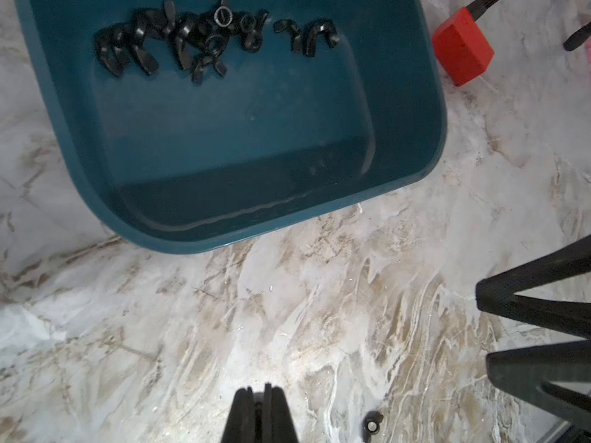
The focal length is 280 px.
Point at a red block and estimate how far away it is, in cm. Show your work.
Pixel: (462, 47)
Opposite edges: (444, 22), (479, 75)
Apparent size = √((479 - 444)² + (75 - 22)²) = 64 px
Physical size ≈ 6.1 cm
Distance from the camera = focal length × physical size / apparent size = 280 × 6.1 / 64 = 26.7 cm
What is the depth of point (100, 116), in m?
0.177
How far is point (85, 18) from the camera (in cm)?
17.0
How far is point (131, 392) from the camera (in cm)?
17.8
